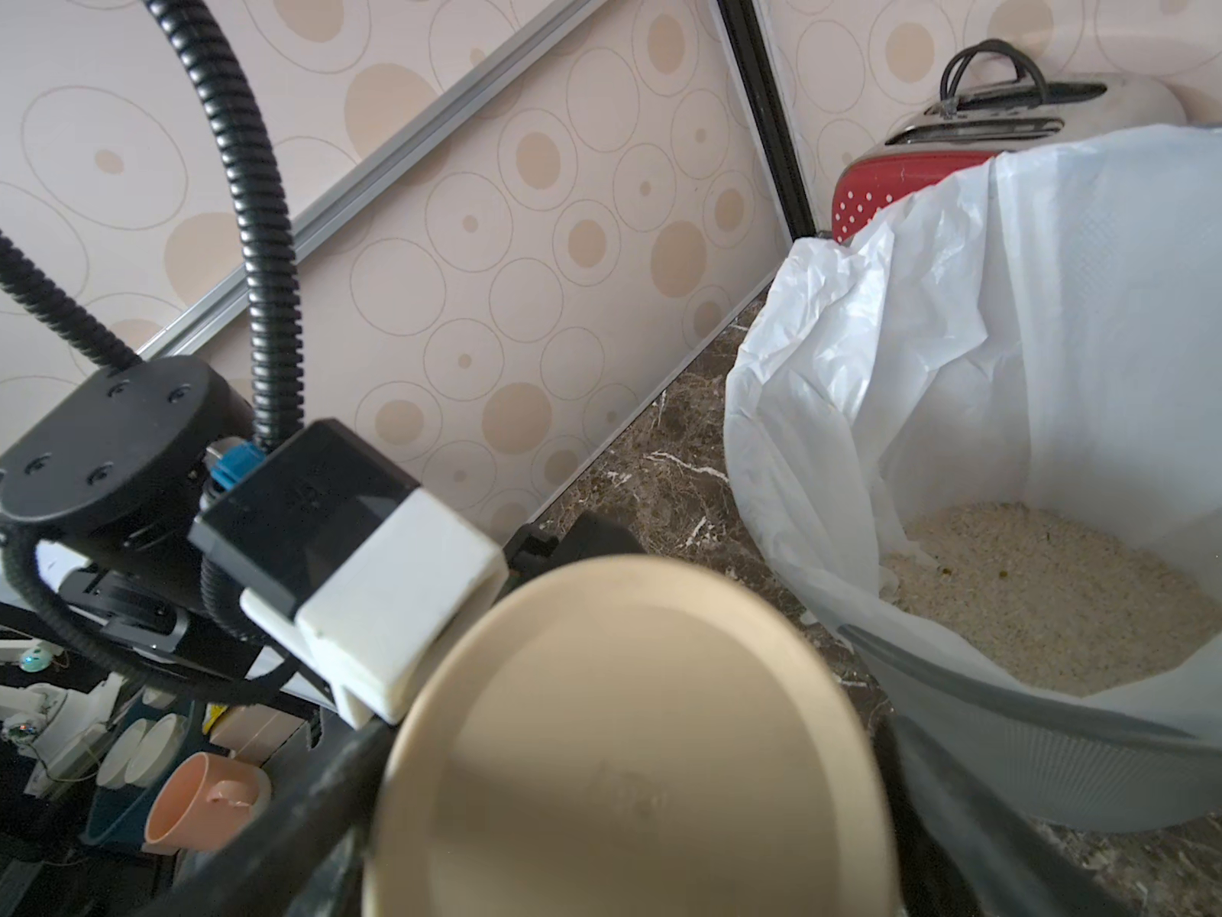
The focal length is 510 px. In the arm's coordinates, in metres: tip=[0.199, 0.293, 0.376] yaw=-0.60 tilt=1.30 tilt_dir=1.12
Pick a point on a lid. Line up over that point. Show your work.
Lid: at (633, 755)
Where the gripper would land: (637, 748)
Error right in the picture: about 0.007 m
Error up in the picture: about -0.006 m
Picture right, in the arm's axes = (cos(yaw), sin(yaw)) = (cos(-0.60), sin(-0.60)) = (0.825, -0.565)
Picture up, in the arm's axes = (-sin(yaw), cos(yaw)) = (0.565, 0.825)
Move = error right * picture right + error up * picture up = 0.007 * (0.825, -0.565) + (-0.006) * (0.565, 0.825) = (0.002, -0.009) m
Goal = tip + move = (0.199, 0.293) + (0.002, -0.009) = (0.201, 0.284) m
Distance to move = sqrt(0.002^2 + (-0.009)^2) = 0.009 m
Lined up to begin with (within 0.02 m)? 0.009 < 0.02, so yes
